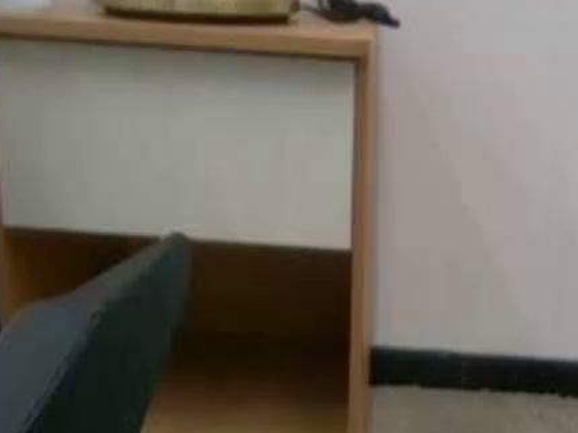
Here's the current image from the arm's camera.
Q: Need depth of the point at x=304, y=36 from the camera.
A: roughly 64.3cm
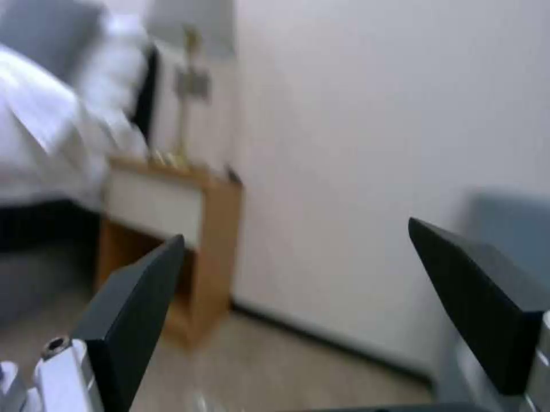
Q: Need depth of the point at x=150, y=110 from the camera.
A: roughly 129.1cm
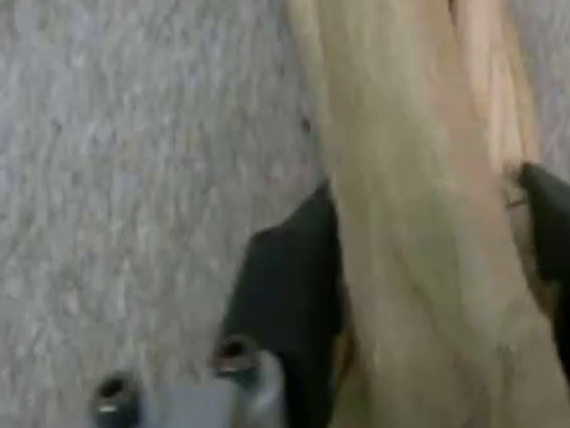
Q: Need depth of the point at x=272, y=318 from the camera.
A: roughly 9.3cm
